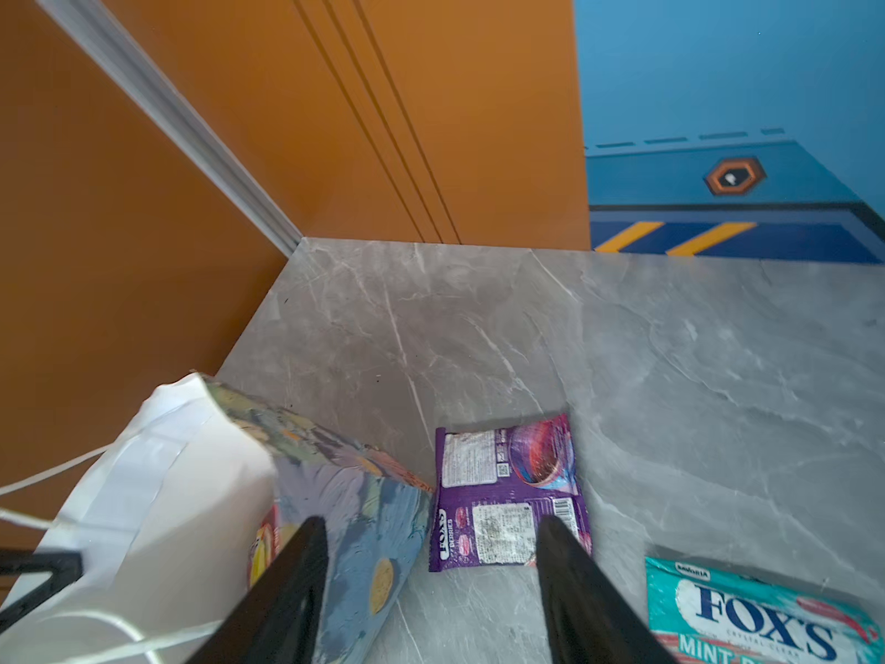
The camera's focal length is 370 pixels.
* **measured fingertip distance to the teal packet at (720, 616) (cm):** 32.3
* **required lateral move for the purple candy packet at (506, 478):** right
